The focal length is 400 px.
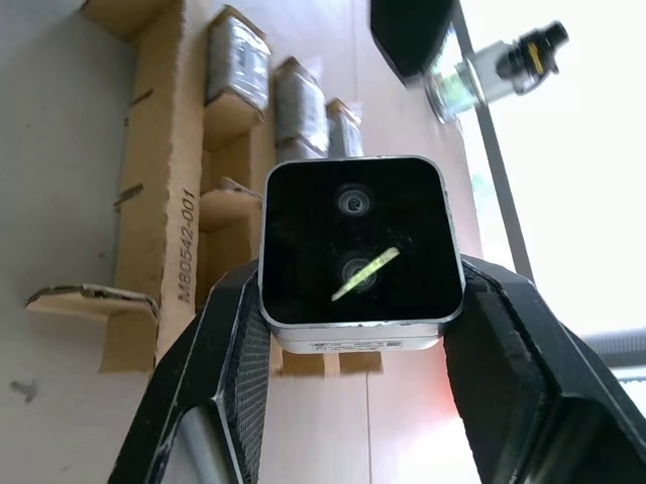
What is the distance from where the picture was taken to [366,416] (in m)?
0.27

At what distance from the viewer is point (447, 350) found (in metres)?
0.09

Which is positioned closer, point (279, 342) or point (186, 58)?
point (279, 342)

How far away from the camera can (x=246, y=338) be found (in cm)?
6.9

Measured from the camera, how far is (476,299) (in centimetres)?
7.3

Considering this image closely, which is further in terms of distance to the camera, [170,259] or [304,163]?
[170,259]

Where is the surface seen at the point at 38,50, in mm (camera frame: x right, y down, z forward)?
(-114, -78, 162)

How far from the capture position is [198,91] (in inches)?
7.18

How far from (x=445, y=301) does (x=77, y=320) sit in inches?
5.10

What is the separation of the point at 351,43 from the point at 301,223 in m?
0.41

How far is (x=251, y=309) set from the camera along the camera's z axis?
0.07 meters

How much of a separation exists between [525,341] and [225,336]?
0.05 metres

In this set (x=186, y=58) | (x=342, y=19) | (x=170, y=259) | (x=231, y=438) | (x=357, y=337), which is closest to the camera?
(x=231, y=438)

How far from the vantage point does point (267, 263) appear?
8.5 centimetres

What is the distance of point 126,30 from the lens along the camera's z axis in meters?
0.19

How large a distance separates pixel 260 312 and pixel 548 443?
0.05 m

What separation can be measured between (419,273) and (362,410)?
8.44 inches

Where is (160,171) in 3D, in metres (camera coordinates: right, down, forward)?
(-0.063, -0.027, 0.159)

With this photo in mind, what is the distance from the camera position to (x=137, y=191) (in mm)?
164

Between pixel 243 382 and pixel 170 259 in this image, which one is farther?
pixel 170 259

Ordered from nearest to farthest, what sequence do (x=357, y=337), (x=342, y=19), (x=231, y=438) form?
(x=231, y=438)
(x=357, y=337)
(x=342, y=19)

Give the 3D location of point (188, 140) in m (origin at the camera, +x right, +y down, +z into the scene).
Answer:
(-0.055, -0.043, 0.169)
